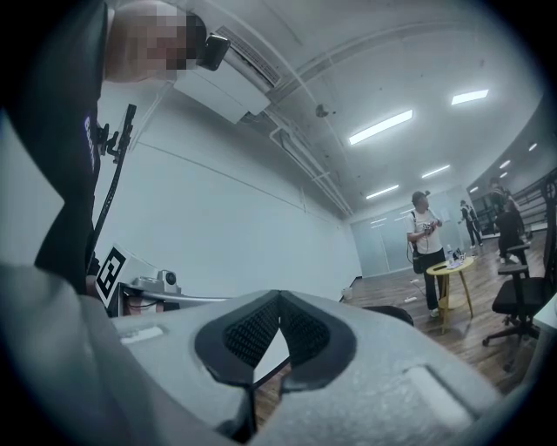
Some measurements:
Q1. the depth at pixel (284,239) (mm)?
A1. Around 1727 mm

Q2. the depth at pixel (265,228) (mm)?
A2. Around 1518 mm

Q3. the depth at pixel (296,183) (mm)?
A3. Around 2570 mm

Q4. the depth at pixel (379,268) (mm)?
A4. Around 4043 mm

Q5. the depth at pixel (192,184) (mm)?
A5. Around 972 mm

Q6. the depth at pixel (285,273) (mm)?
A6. Around 1533 mm

